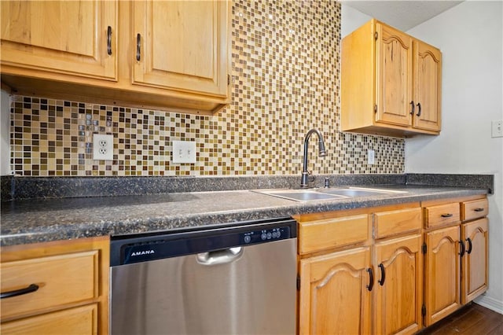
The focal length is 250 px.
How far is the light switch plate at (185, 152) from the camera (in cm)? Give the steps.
Edge pixels: (171, 152), (196, 152)
Real size: about 13.8 cm
Size in the image = 196 - 171 = 25 px
Depth = focal length * real size / size in the image = 250 * 13.8 / 25 = 138.0 cm
